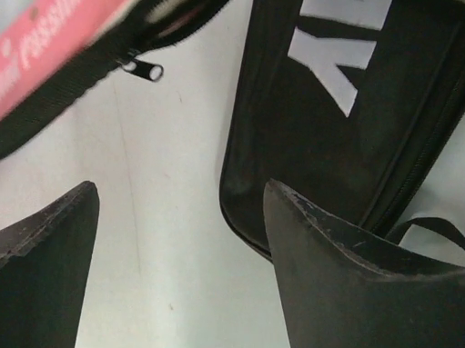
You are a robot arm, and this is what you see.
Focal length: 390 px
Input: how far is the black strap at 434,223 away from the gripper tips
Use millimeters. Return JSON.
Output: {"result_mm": 141}
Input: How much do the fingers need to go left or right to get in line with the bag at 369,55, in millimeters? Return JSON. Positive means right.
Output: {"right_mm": 105}
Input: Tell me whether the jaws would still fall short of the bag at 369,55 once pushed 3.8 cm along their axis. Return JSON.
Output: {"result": true}
